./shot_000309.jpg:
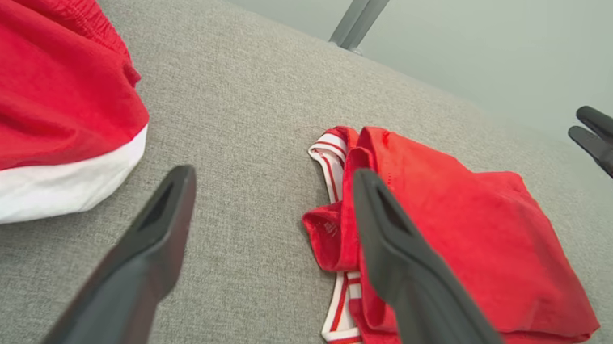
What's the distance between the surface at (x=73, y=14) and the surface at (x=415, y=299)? 0.194 m
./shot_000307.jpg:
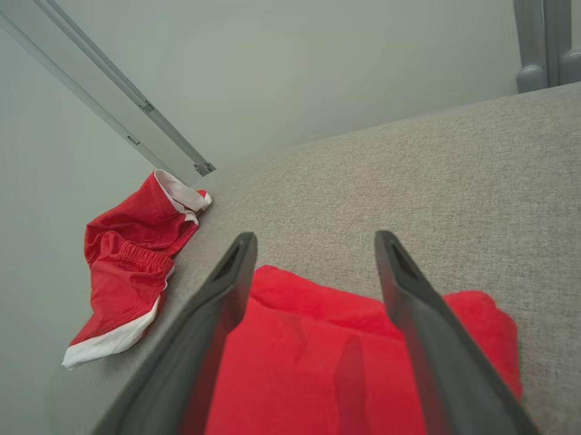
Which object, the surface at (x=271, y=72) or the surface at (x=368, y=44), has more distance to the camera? The surface at (x=271, y=72)
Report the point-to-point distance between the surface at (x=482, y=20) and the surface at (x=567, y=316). 0.469 m
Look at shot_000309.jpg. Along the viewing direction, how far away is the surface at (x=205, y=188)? 0.222 m
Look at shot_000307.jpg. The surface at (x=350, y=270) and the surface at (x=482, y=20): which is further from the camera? The surface at (x=482, y=20)
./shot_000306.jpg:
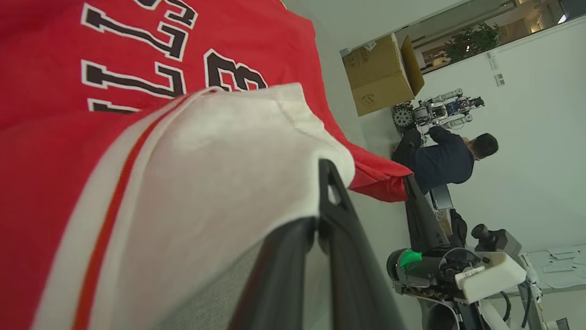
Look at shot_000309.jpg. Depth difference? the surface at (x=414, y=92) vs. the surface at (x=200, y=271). 0.268 m
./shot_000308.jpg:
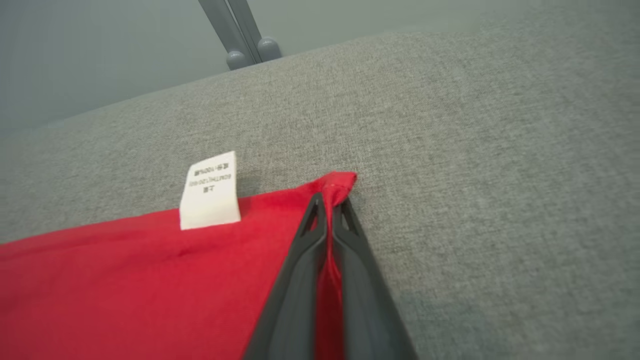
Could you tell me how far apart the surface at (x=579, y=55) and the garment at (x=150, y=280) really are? 0.249 m
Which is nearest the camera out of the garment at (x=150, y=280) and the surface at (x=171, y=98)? The garment at (x=150, y=280)
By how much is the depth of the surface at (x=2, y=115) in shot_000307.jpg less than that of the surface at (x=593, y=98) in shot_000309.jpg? 0.276 m
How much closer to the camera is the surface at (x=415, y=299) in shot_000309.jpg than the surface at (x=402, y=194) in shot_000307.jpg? 0.154 m
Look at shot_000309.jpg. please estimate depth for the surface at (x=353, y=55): 0.466 m
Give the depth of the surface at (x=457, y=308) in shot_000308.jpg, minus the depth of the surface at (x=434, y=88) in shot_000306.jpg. -2.576 m
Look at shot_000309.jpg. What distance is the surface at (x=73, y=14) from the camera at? 0.177 m
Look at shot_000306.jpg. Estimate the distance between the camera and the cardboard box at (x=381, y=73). 1.077 m
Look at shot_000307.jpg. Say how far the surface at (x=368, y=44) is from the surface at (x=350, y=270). 0.462 m
